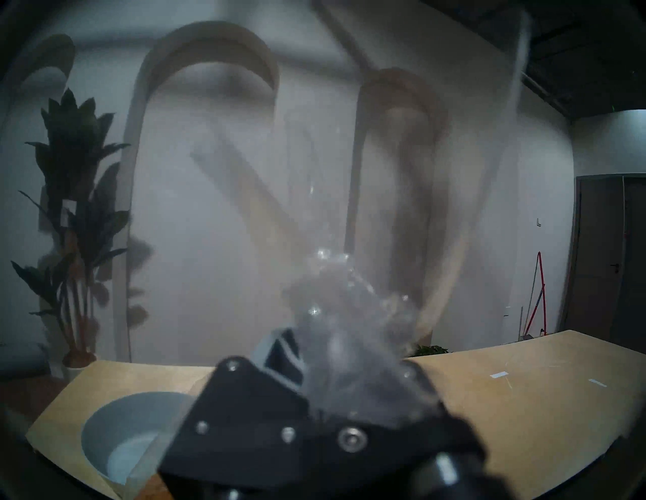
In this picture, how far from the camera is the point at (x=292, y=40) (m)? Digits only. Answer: 1.332
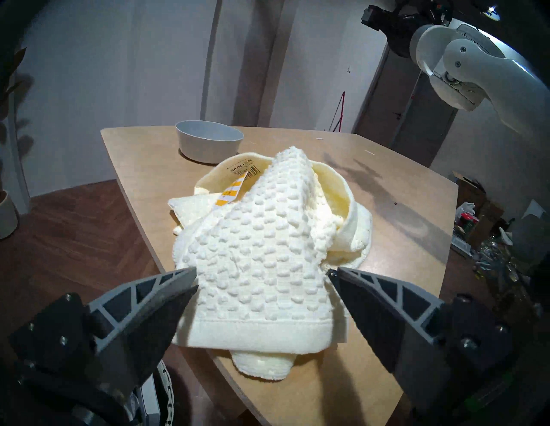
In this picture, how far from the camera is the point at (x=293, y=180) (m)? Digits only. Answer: 0.153
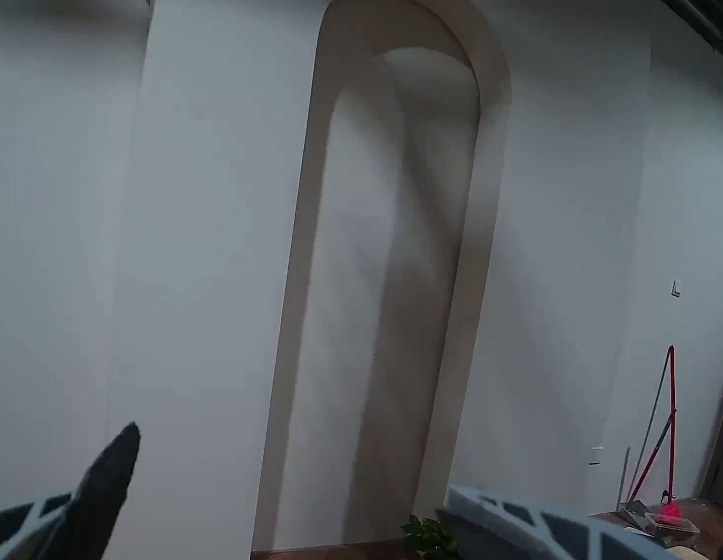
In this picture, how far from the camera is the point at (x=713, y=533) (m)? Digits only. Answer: 2.574
